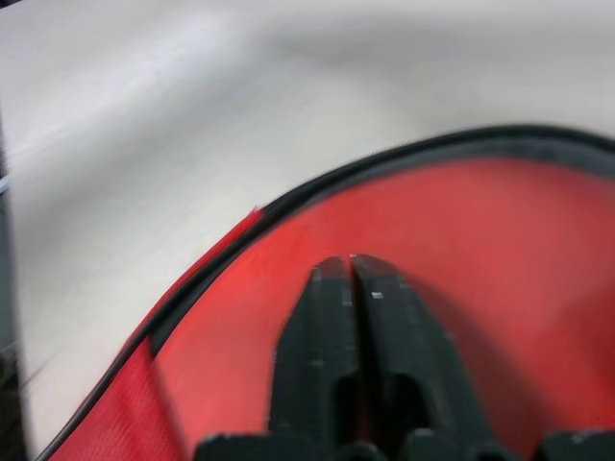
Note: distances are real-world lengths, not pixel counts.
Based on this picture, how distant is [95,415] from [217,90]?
167 mm

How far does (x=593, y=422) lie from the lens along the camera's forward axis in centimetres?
7.7

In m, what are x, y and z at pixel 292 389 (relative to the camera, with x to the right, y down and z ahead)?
(-0.001, 0.025, 0.060)

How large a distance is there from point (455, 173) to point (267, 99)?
110mm

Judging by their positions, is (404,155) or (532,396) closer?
(532,396)

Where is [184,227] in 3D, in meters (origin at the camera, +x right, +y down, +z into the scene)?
(-0.048, -0.001, 0.155)

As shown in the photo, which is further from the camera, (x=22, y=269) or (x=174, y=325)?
(x=22, y=269)

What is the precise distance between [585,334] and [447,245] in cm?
3.7

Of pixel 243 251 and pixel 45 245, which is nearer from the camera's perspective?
pixel 243 251

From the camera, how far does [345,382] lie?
0.205 feet

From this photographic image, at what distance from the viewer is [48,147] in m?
0.224

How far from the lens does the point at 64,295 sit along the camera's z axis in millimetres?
148

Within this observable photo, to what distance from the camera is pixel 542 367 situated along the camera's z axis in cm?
8.6

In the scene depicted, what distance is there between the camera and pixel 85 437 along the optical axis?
100mm

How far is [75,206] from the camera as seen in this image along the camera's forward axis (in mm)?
183

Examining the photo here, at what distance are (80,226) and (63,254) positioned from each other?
1.5 cm

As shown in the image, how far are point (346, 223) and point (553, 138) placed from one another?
0.074m

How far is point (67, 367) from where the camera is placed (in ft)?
0.422

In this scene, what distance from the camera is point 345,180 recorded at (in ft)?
0.425

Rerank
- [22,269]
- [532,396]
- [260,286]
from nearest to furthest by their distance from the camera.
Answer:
1. [532,396]
2. [260,286]
3. [22,269]

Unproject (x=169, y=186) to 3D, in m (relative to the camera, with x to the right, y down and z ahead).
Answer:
(-0.060, -0.020, 0.173)

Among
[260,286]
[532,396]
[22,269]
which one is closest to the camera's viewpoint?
[532,396]

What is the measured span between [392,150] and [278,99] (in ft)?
0.264
